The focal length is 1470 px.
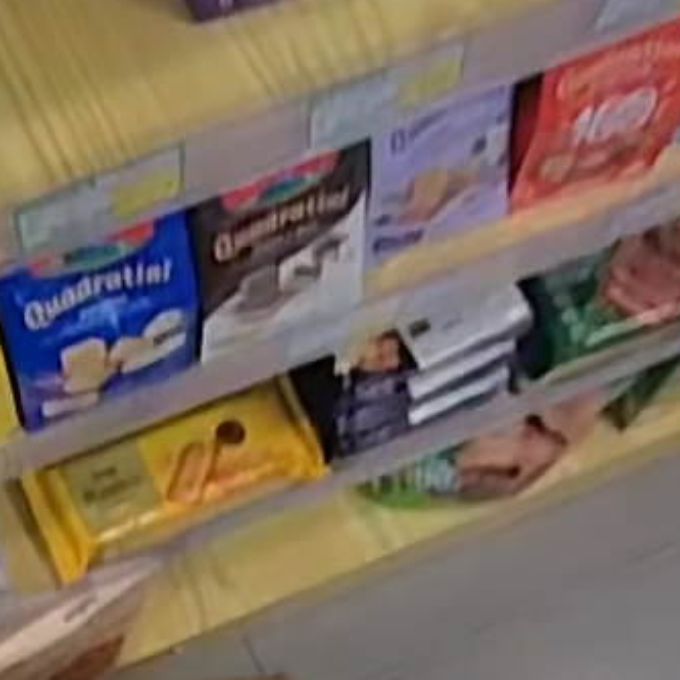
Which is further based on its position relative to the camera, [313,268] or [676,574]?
[676,574]

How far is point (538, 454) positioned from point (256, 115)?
80.6 centimetres

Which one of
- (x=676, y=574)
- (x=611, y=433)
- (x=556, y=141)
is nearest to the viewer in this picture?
(x=556, y=141)

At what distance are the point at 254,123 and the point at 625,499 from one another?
1306 millimetres

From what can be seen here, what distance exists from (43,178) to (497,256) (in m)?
0.377

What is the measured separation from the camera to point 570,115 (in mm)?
787

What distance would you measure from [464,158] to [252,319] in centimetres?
13.8

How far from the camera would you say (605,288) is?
44.37 inches

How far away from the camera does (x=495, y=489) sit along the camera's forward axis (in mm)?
1376

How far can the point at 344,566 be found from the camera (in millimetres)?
1405

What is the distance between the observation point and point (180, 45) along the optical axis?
0.603 meters

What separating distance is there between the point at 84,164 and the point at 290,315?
9.01 inches

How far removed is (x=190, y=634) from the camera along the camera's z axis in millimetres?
1350

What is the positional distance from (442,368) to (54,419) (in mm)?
324

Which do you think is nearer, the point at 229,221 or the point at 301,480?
the point at 229,221

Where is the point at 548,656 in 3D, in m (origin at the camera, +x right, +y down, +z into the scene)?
(0.263, 0.401, 1.875)

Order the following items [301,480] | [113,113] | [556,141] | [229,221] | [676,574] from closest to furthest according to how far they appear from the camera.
[113,113]
[229,221]
[556,141]
[301,480]
[676,574]

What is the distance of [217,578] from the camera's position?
4.460 feet

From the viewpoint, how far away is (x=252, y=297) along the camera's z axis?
0.748 meters

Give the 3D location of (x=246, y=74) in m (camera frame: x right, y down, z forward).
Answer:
(-0.038, -0.105, 0.598)

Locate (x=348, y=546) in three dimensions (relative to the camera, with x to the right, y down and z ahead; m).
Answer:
(0.008, 0.196, 1.399)

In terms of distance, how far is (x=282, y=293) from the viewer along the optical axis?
0.758m

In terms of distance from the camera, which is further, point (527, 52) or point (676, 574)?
point (676, 574)
